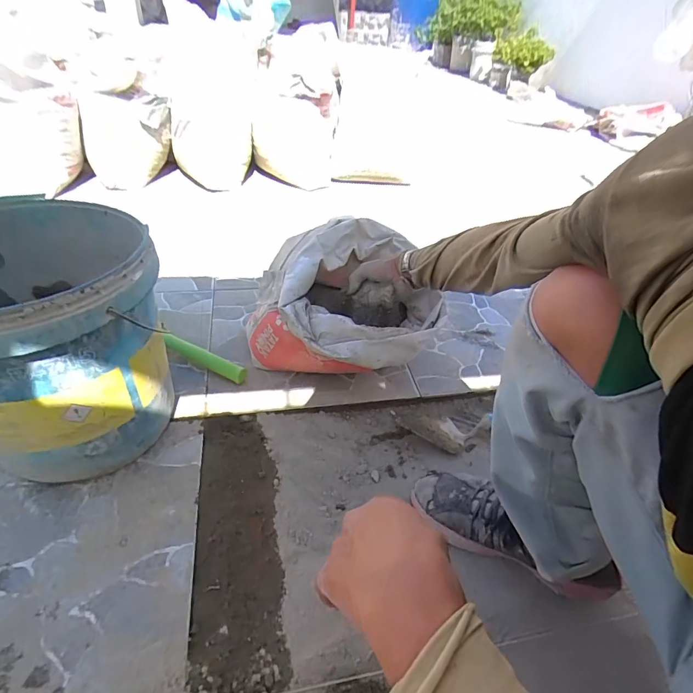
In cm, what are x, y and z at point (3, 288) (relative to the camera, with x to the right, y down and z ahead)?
(-53.4, -9.1, 64.9)

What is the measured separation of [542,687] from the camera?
49.6 cm

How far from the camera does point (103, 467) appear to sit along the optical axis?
0.623 m

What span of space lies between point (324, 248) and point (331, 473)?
405 millimetres

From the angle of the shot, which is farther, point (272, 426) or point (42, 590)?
point (272, 426)

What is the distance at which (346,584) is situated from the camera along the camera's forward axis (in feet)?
0.850

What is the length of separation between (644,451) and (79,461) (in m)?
0.673

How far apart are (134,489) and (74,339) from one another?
269mm

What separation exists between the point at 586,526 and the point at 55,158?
1.676 meters

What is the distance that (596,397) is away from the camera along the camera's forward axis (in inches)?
13.07

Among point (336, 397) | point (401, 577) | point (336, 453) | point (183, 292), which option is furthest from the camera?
point (183, 292)

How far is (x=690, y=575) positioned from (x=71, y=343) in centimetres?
60.8

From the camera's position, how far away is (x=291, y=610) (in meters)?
0.537

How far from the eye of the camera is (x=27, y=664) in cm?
46.5

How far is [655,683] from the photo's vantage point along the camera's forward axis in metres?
0.511

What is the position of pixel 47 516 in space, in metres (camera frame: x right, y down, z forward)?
(-0.422, 0.240, 0.588)

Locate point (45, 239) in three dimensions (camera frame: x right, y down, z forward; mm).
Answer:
(-456, -163, 633)

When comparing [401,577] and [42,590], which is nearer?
[401,577]

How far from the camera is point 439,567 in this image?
0.787 feet

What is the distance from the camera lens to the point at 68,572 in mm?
537

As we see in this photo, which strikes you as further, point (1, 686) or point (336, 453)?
point (336, 453)

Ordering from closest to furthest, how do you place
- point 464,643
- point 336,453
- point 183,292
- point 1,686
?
point 464,643 < point 1,686 < point 336,453 < point 183,292

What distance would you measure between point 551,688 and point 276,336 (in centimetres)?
63.3
